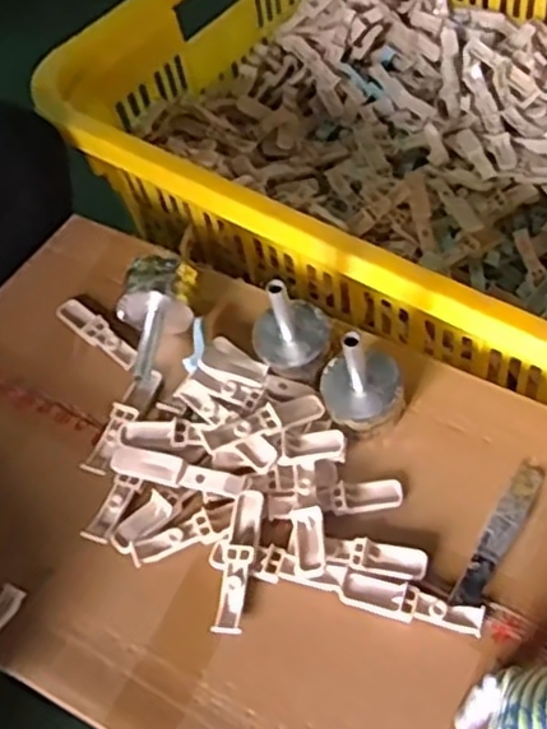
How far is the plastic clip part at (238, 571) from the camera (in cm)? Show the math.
Endpoints: (249, 489), (218, 634)
True size ≈ 10.5 cm
Size in pixels = √((249 - 218)² + (634 - 489)²) = 148 px
Focal length ≈ 800 px
Depth = focal length × true size / size in pixels = 800 × 10.5 / 148 = 56.8 cm
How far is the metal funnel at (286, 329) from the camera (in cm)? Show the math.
Endpoints: (271, 280), (310, 380)
True size ≈ 8.4 cm
Size in pixels = √((310 - 271)² + (380 - 280)²) = 107 px
Depth = focal length × true size / size in pixels = 800 × 8.4 / 107 = 62.8 cm
